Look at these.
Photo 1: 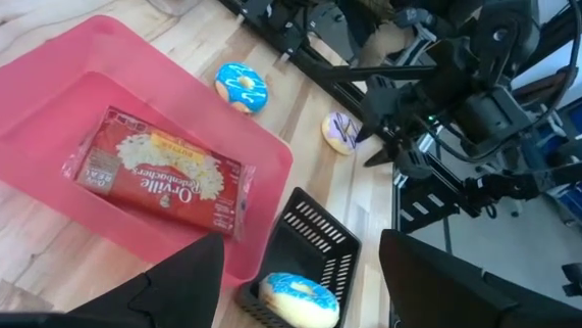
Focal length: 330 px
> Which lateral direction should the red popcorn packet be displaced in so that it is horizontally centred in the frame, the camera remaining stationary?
right
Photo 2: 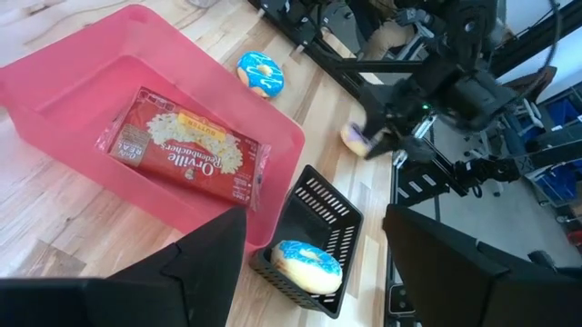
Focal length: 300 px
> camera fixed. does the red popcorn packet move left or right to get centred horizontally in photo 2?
right
